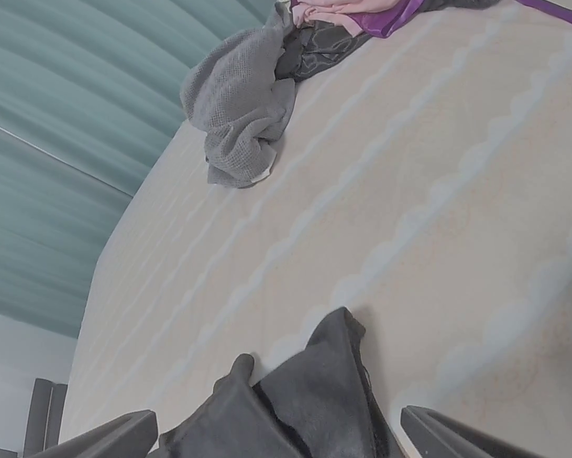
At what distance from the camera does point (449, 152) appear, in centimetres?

Roughly 16.2cm from the viewpoint.

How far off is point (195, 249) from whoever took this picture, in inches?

About 13.9in from the camera.

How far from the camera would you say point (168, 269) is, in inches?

Estimated at 15.5in.

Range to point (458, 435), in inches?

Close to 2.1in.

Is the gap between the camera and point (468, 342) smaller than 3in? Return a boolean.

False

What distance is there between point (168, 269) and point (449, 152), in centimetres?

Looks like 38.3cm.

